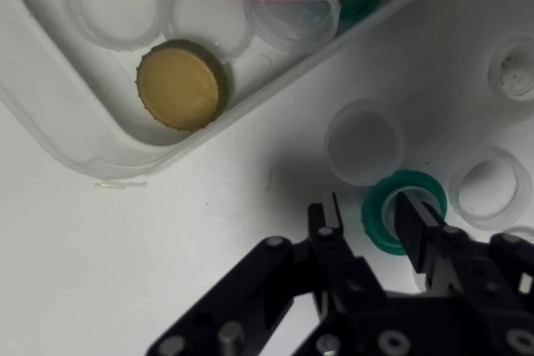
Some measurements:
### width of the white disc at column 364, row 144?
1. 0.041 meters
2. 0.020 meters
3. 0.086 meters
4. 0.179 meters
1

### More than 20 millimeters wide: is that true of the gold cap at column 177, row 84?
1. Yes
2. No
1

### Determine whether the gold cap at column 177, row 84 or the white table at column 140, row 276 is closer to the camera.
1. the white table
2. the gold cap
2

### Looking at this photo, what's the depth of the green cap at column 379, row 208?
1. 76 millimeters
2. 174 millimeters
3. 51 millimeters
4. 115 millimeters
2

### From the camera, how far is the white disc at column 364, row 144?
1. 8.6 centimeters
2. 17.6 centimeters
2

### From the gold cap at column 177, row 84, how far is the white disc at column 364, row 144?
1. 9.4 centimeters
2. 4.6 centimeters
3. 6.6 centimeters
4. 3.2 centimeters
1

